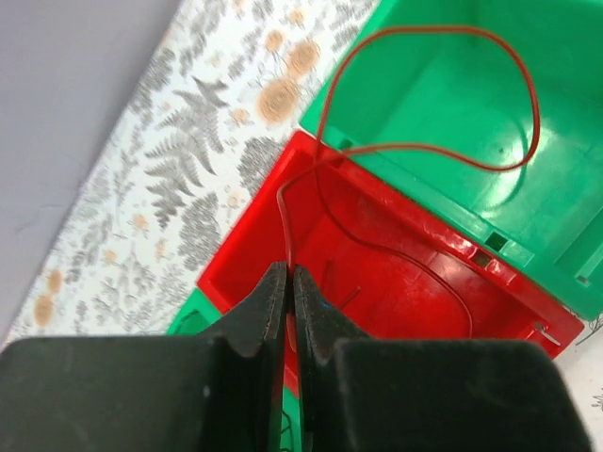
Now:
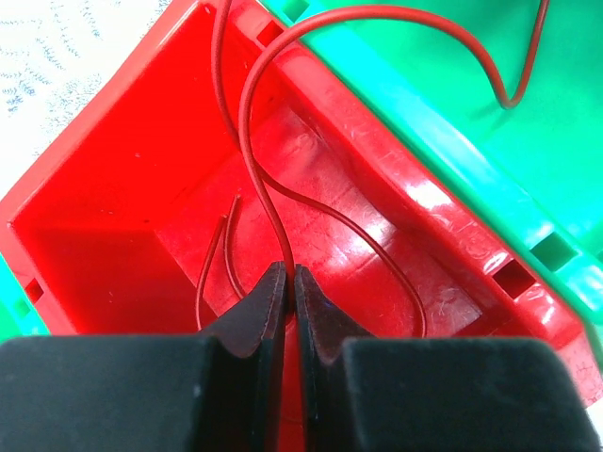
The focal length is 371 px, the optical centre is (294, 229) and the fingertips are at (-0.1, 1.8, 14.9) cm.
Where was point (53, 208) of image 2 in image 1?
[228, 269]
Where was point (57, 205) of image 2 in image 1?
[230, 268]
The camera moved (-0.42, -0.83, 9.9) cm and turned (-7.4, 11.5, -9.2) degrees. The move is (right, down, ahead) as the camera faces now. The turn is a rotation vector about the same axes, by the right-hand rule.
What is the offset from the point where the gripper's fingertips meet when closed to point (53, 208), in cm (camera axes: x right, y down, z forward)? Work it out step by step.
Same point in image 1: (228, 269)
Lens distortion: small
Without the rotation = (228, 269) rotated by (7.4, -11.5, 9.2) degrees = (146, 204)
Parallax in x = 146 - 53 = 93 px
Pixels from centre = 146 - 294 = -148 px
Depth = (focal length * move right - pixels from centre * move ahead) / parallax = (371 * (-0.42) - (-148) * 9.9) / 93 = (-155.82 - (-1465.2)) / 93 = 1309.38 / 93 = 14.1 cm
Right of the camera = (x - centre x) * depth / focal length = (53 - 294) * 14.1 / 371 = -9.2 cm
Down from the camera = (y - centre y) * depth / focal length = (208 - 229) * 14.1 / 371 = -0.8 cm
From the fingertips = (right, down, depth) - fingertips = (-9.2, -0.8, 14.1) - (-0.1, 1.8, 14.9) = (-9.1, -2.6, -0.8) cm
Between the fingers? no
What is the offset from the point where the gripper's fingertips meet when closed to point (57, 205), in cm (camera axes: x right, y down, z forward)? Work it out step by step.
Same point in image 1: (230, 268)
Lens distortion: small
Without the rotation = (230, 268) rotated by (7.4, -11.5, 9.2) degrees = (148, 203)
Parallax in x = 148 - 57 = 91 px
Pixels from centre = 148 - 294 = -146 px
Depth = (focal length * move right - pixels from centre * move ahead) / parallax = (371 * (-0.42) - (-146) * 9.9) / 91 = (-155.82 - (-1445.4)) / 91 = 1289.58 / 91 = 14.2 cm
Right of the camera = (x - centre x) * depth / focal length = (57 - 294) * 14.2 / 371 = -9.1 cm
Down from the camera = (y - centre y) * depth / focal length = (205 - 229) * 14.2 / 371 = -0.9 cm
From the fingertips = (right, down, depth) - fingertips = (-9.1, -0.9, 14.2) - (-0.1, 1.8, 14.9) = (-9.0, -2.7, -0.7) cm
Between the fingers? no
